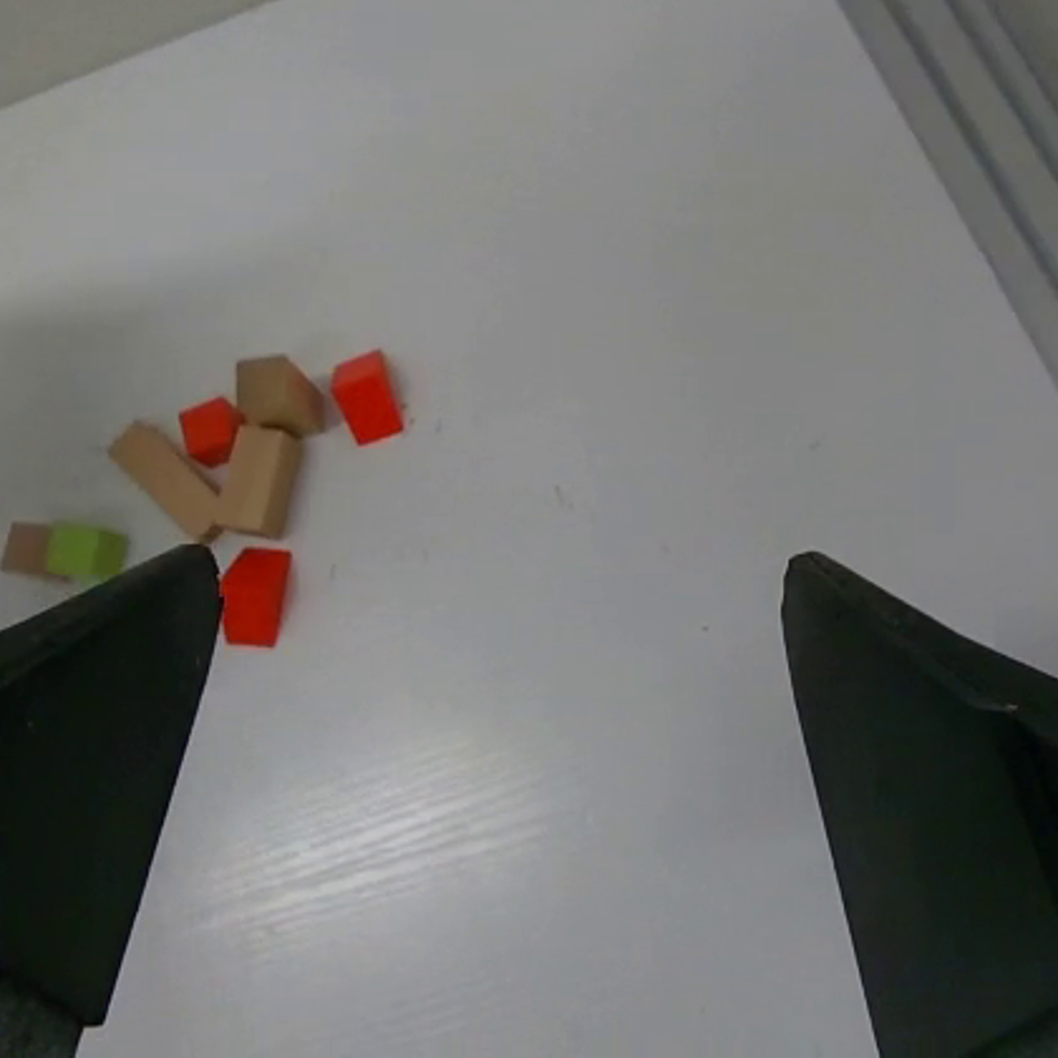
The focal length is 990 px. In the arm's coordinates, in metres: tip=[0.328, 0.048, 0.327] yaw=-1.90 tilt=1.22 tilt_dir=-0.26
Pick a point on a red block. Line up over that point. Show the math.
Red block: at (364, 389)
Going straight down, the gripper lands at: (658, 723)
Error right in the image ≈ -0.136 m
Error up in the image ≈ 0.156 m
Image right, in the arm's axes = (cos(yaw), sin(yaw)) = (cos(-1.90), sin(-1.90)) = (-0.323, -0.946)
Image up, in the arm's axes = (-sin(yaw), cos(yaw)) = (0.946, -0.323)
Move = error right × image right + error up × image up = -0.136 × (-0.323, -0.946) + 0.156 × (0.946, -0.323) = (0.192, 0.078) m
Target = tip + move = (0.328, 0.048) + (0.192, 0.078) = (0.520, 0.126) m
Length of the move = √(0.192² + 0.078²) = 0.207 m
Lined up before the move (within 0.02 m)? 0.207 ≥ 0.02, so no
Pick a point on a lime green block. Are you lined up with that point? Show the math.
Lime green block: at (84, 552)
Going straight down, the gripper lands at: (658, 723)
Error right in the image ≈ -0.271 m
Error up in the image ≈ 0.078 m
Image right, in the arm's axes = (cos(yaw), sin(yaw)) = (cos(-1.90), sin(-1.90)) = (-0.323, -0.946)
Image up, in the arm's axes = (-sin(yaw), cos(yaw)) = (0.946, -0.323)
Move = error right × image right + error up × image up = -0.271 × (-0.323, -0.946) + 0.078 × (0.946, -0.323) = (0.161, 0.231) m
Target = tip + move = (0.328, 0.048) + (0.161, 0.231) = (0.489, 0.279) m
Length of the move = √(0.161² + 0.231²) = 0.282 m
Lined up (within 0.02 m)? 0.282 ≥ 0.02, so no
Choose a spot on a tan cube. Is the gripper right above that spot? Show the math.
Tan cube: at (278, 396)
Going straight down, the gripper lands at: (658, 723)
Error right in the image ≈ -0.171 m
Error up in the image ≈ 0.148 m
Image right, in the arm's axes = (cos(yaw), sin(yaw)) = (cos(-1.90), sin(-1.90)) = (-0.323, -0.946)
Image up, in the arm's axes = (-sin(yaw), cos(yaw)) = (0.946, -0.323)
Move = error right × image right + error up × image up = -0.171 × (-0.323, -0.946) + 0.148 × (0.946, -0.323) = (0.195, 0.114) m
Target = tip + move = (0.328, 0.048) + (0.195, 0.114) = (0.523, 0.162) m
Length of the move = √(0.195² + 0.114²) = 0.226 m
Lined up (within 0.02 m)? 0.226 ≥ 0.02, so no
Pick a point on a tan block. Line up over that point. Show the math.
Tan block: at (154, 464)
Going straight down, the gripper lands at: (658, 723)
Error right in the image ≈ -0.247 m
Error up in the image ≈ 0.125 m
Image right, in the arm's axes = (cos(yaw), sin(yaw)) = (cos(-1.90), sin(-1.90)) = (-0.323, -0.946)
Image up, in the arm's axes = (-sin(yaw), cos(yaw)) = (0.946, -0.323)
Move = error right × image right + error up × image up = -0.247 × (-0.323, -0.946) + 0.125 × (0.946, -0.323) = (0.198, 0.193) m
Target = tip + move = (0.328, 0.048) + (0.198, 0.193) = (0.526, 0.241) m
Length of the move = √(0.198² + 0.193²) = 0.277 m
Lined up before the move (within 0.02 m)? 0.277 ≥ 0.02, so no
